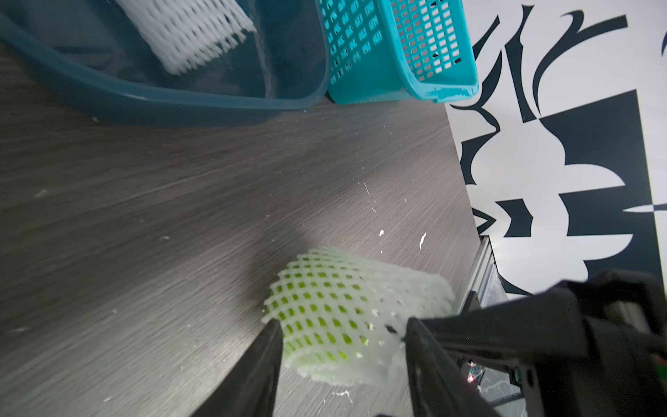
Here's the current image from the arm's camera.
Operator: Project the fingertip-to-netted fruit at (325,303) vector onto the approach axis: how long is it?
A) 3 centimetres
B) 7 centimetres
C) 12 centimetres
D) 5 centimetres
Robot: A
